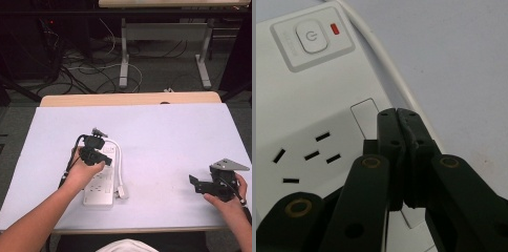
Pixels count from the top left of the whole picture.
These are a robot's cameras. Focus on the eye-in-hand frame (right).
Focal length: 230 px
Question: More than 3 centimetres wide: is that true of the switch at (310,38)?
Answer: No

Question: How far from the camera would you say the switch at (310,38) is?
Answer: It's 122 millimetres away.

